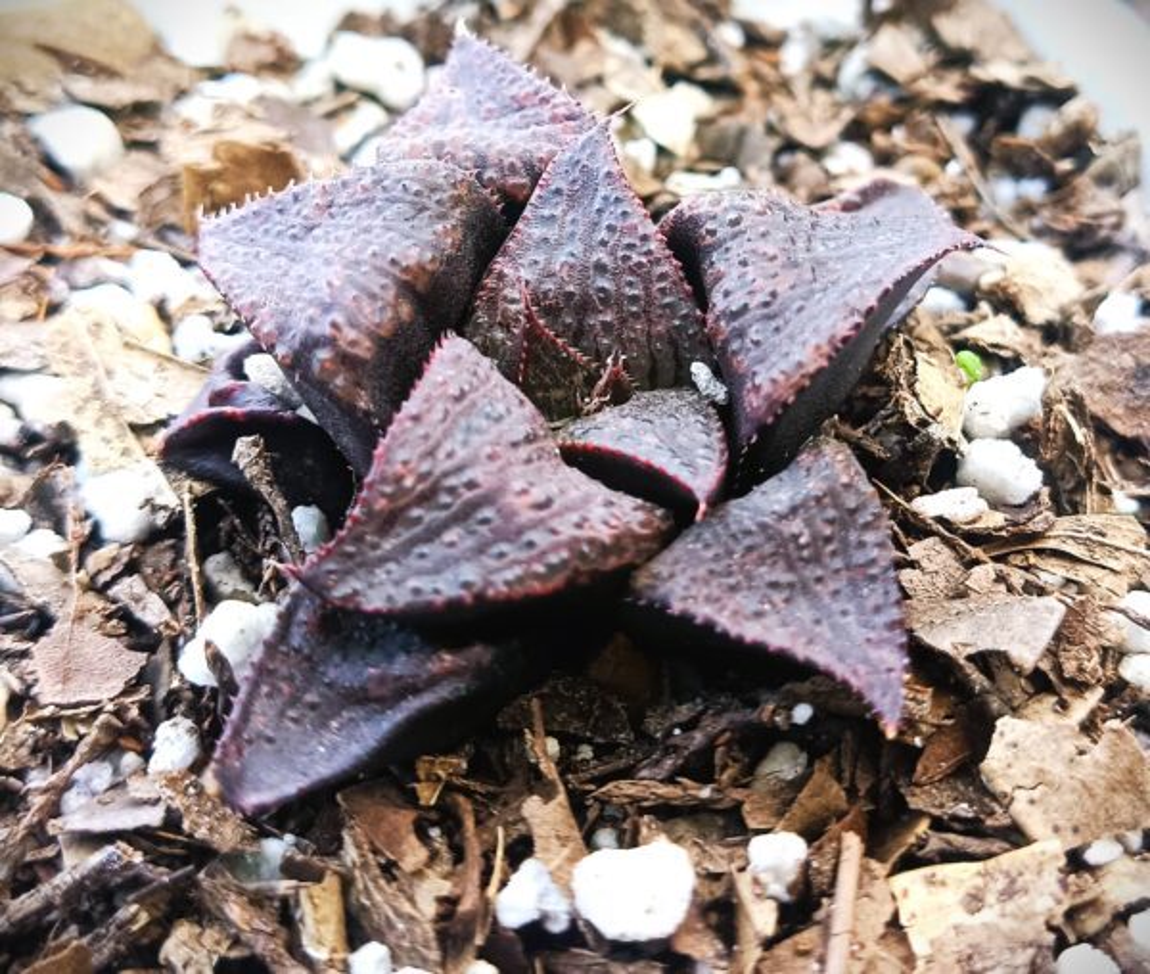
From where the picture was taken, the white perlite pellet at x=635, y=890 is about 101 millimetres away.
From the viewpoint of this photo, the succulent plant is 106 millimetres away.
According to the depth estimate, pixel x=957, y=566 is 116 millimetres from the camera.
